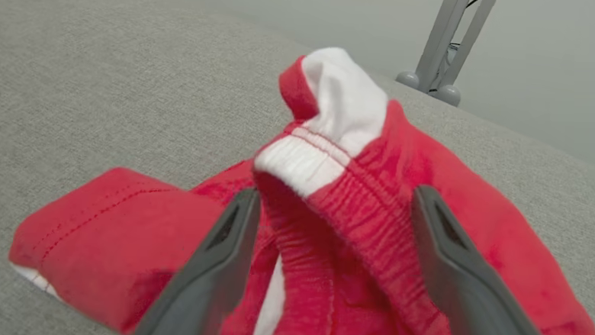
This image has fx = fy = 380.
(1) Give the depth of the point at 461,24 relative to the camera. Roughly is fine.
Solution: Approximately 54 centimeters
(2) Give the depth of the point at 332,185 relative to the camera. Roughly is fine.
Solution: Approximately 10 centimeters
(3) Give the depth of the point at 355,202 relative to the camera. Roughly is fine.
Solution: Approximately 10 centimeters
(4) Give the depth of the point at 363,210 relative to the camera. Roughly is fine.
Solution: Approximately 10 centimeters
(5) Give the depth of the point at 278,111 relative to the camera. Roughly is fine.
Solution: Approximately 26 centimeters
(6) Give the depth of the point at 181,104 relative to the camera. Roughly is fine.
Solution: Approximately 25 centimeters
